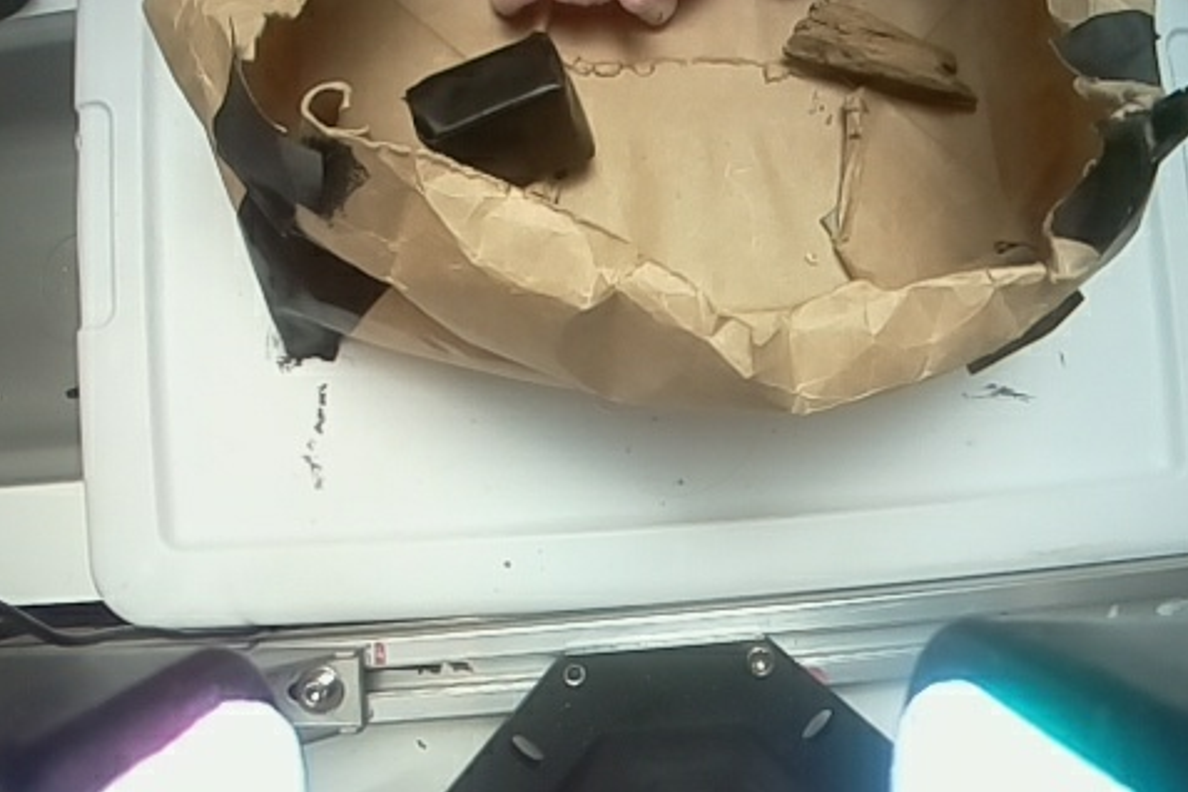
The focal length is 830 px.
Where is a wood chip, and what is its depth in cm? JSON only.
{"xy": [843, 41], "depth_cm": 27.6}
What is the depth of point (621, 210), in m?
0.292
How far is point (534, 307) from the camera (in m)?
0.177
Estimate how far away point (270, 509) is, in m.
0.290
